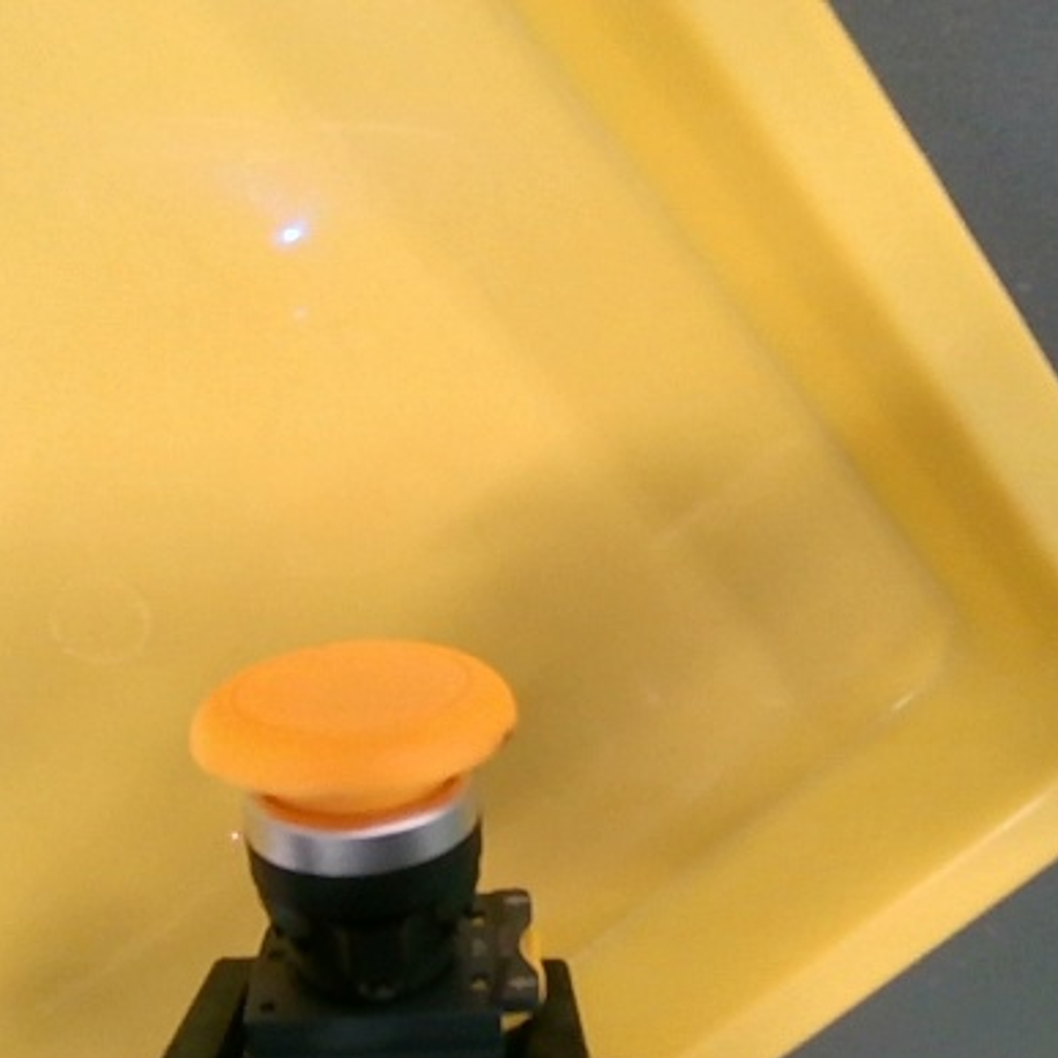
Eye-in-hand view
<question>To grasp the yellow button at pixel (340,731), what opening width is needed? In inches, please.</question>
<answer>The breadth of the yellow button at pixel (340,731) is about 1.6 inches.</answer>
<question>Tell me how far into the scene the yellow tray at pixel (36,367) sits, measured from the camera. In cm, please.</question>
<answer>The yellow tray at pixel (36,367) appears at a camera distance of 15.8 centimeters.</answer>
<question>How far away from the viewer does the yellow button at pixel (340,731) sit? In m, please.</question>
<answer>The range from the camera to the yellow button at pixel (340,731) is 0.128 meters.</answer>
